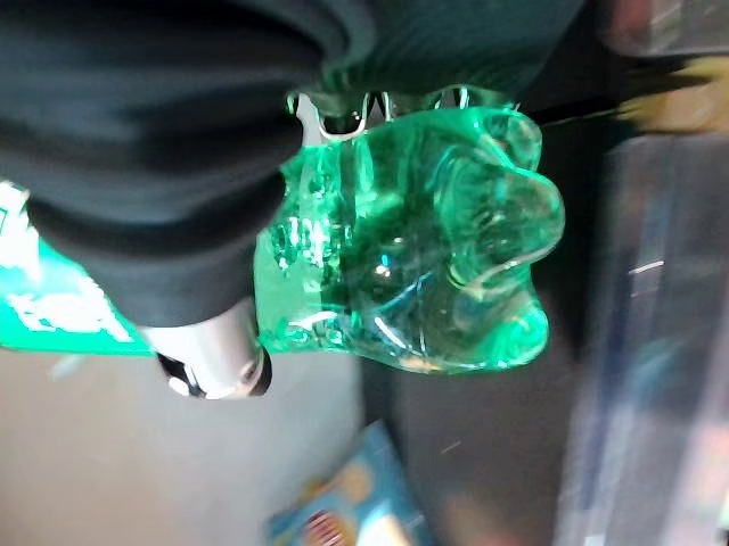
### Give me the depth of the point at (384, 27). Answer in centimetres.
About 6 cm.

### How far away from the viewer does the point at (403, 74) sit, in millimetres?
Its depth is about 75 mm.

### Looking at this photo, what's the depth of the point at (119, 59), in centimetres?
That's 4 cm.

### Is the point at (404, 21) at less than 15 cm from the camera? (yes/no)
yes

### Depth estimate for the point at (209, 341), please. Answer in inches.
The camera is 3 in from the point at (209, 341).

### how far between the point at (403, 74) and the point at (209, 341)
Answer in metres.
0.07 m or so.

